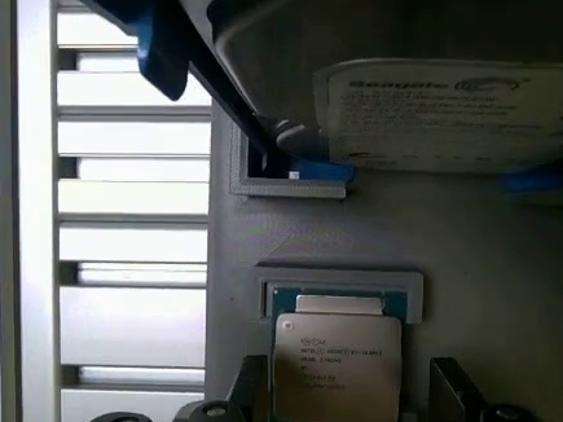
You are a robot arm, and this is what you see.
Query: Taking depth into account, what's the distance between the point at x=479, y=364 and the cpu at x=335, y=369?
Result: 2.1 in
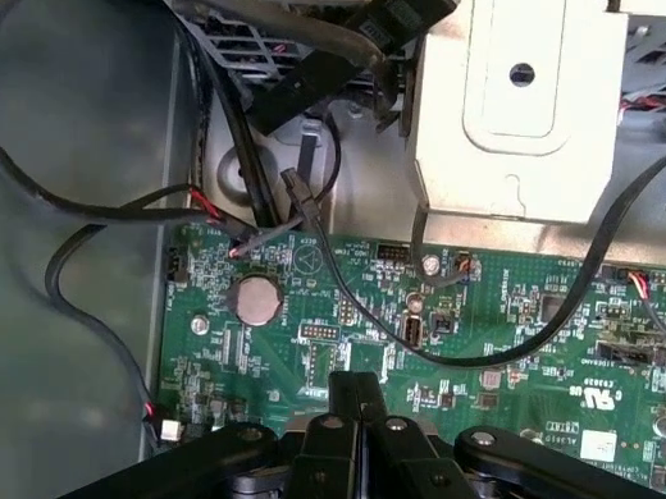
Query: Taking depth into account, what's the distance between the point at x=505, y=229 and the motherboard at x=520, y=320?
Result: 1.6 in
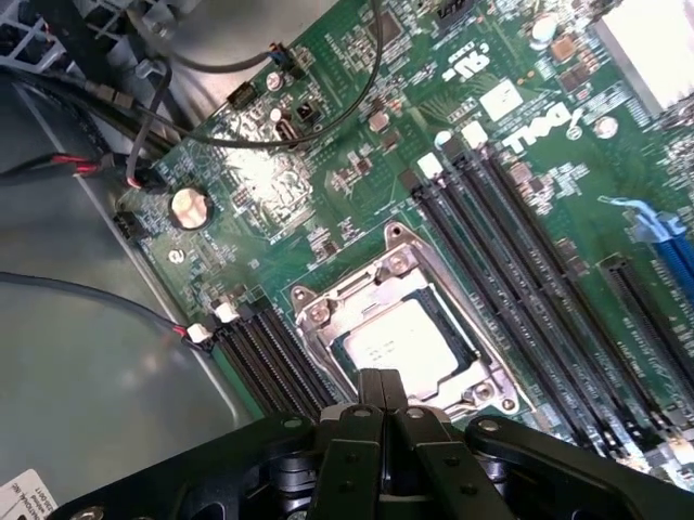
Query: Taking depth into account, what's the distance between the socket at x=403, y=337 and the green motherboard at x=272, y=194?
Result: 3.6 in
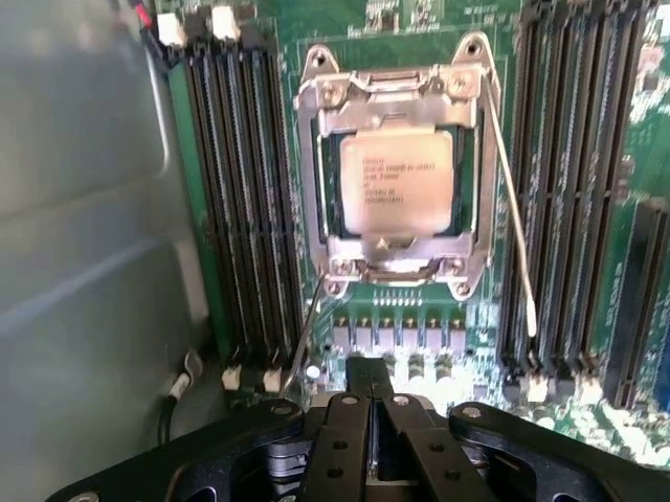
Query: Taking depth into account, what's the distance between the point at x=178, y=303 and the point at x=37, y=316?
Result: 3.0 in
